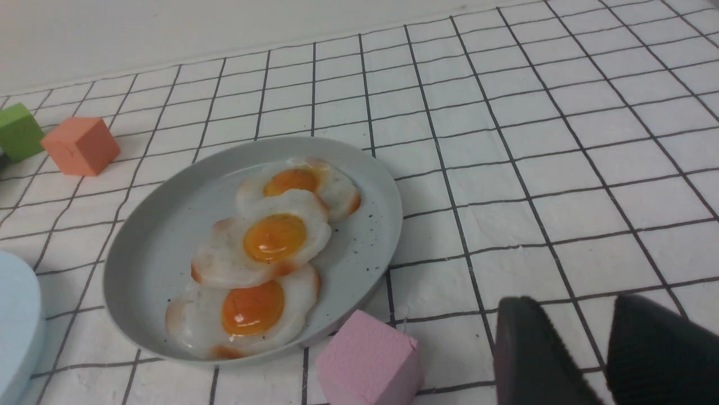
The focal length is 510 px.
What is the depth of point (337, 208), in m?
0.338
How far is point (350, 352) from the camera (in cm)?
21.6
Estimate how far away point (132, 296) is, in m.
0.310
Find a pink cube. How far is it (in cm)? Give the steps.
Pixel: (368, 360)
Opposite edges: (317, 357), (419, 357)
Size in pixels = 419 - 317 = 102 px
Real size: about 4.3 cm
Distance = focal length * real size / size in pixels = 510 * 4.3 / 102 = 21.5 cm
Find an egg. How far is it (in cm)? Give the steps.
Pixel: (275, 236)
Opposite edges: (191, 270), (327, 215)
Size in pixels = sqrt((327 - 191)^2 + (270 - 215)^2) = 147 px
Real size: about 8.7 cm
Distance = focal length * real size / size in pixels = 510 * 8.7 / 147 = 30.2 cm
